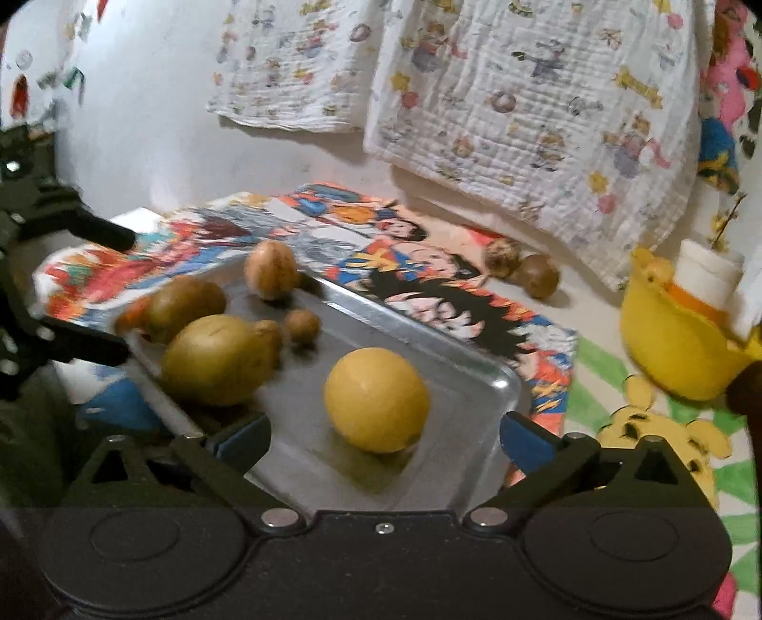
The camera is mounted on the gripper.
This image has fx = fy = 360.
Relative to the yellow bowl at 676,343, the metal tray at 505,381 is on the left in the image.
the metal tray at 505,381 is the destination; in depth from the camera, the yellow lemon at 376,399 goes farther
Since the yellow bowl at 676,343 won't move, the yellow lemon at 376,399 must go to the right in the image to meet it.
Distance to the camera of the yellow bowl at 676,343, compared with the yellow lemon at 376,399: farther.
